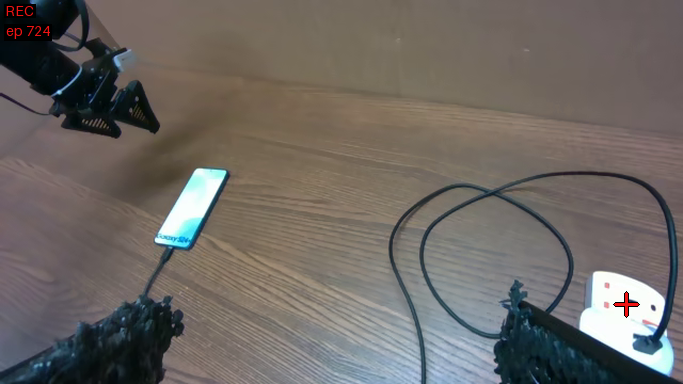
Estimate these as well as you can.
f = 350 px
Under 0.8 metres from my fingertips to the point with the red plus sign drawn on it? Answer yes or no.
yes
